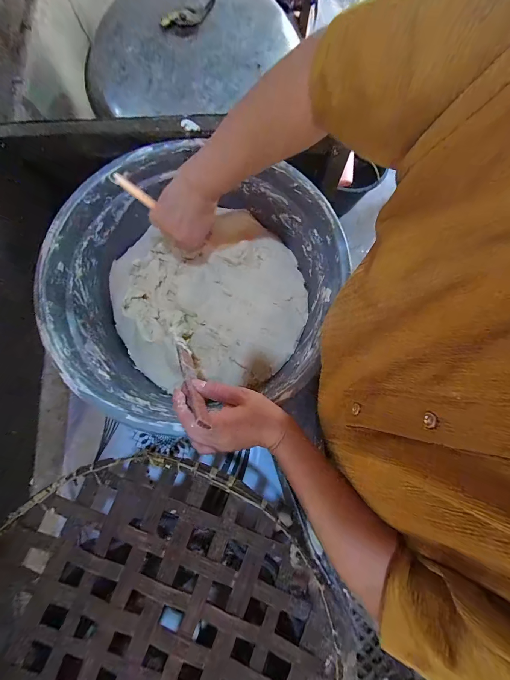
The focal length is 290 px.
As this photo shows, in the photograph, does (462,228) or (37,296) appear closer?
(462,228)

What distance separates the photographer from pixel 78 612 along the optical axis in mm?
284

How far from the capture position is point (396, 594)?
9.13 inches

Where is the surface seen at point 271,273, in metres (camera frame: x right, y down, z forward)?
(0.029, -0.113, 0.491)

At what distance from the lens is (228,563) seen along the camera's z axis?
0.299 meters

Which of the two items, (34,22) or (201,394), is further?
(34,22)

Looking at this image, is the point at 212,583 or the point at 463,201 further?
the point at 212,583

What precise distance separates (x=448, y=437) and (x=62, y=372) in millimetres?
407

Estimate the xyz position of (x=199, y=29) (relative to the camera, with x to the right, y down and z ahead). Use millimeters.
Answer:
(-105, -586, 543)

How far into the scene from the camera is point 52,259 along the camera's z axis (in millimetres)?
402

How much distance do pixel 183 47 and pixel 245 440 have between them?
709 millimetres

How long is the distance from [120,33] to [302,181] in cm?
49.7

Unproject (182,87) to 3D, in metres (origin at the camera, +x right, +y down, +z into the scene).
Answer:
(-0.137, -0.476, 0.542)

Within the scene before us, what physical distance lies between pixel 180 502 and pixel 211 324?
0.256 m

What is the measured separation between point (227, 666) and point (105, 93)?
0.893 m

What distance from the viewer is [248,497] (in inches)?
11.78

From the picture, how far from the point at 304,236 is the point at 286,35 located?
47.9 cm

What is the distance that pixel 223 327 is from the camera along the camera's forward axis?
1.528 ft

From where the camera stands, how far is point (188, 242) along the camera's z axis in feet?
1.314

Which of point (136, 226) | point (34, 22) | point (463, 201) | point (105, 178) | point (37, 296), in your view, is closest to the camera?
point (463, 201)

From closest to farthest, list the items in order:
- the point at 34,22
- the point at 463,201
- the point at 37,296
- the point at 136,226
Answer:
the point at 463,201
the point at 37,296
the point at 136,226
the point at 34,22

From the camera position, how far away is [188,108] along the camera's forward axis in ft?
1.800

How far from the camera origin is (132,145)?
16.78 inches
